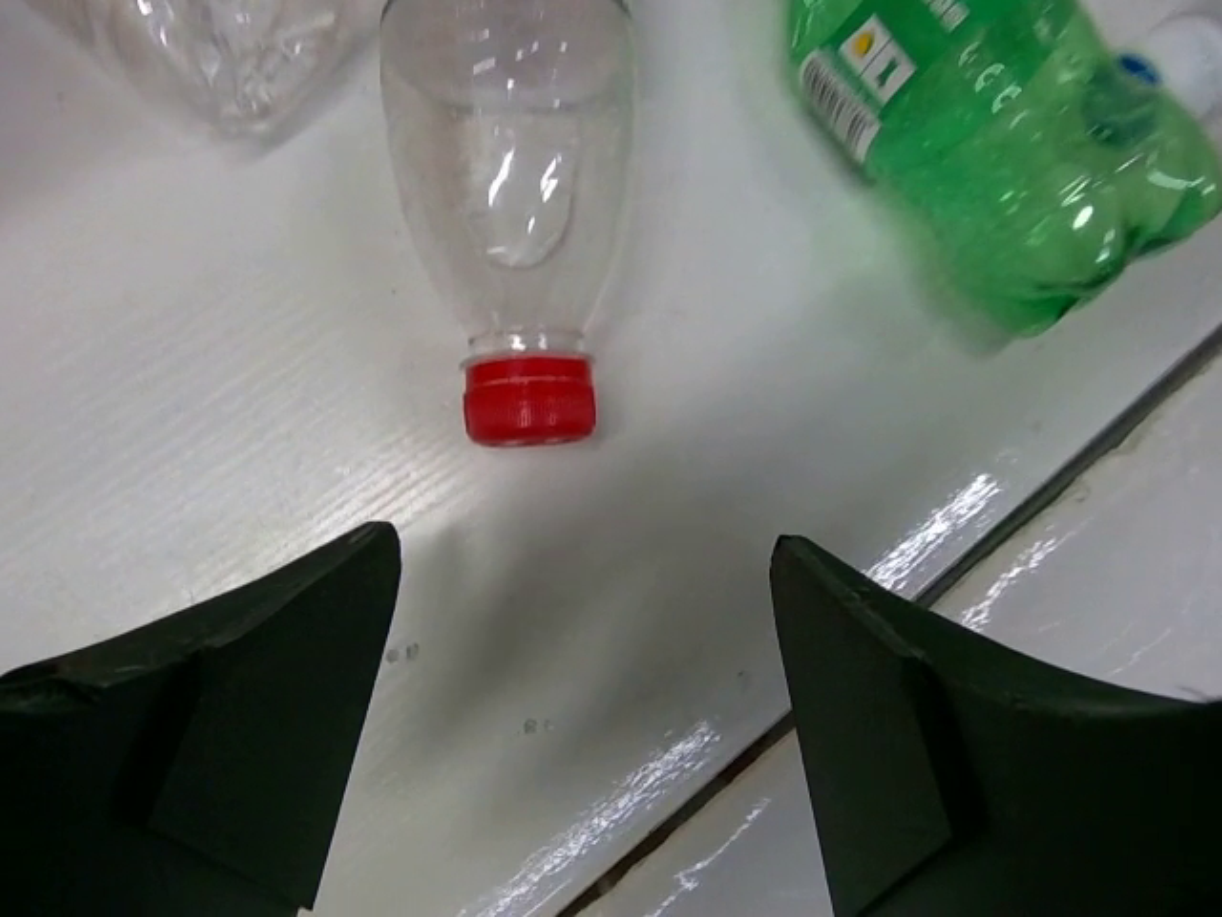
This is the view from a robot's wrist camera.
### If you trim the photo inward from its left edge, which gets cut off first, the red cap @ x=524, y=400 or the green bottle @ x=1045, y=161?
The red cap

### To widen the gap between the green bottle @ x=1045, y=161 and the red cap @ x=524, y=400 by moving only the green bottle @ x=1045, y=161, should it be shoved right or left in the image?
Right

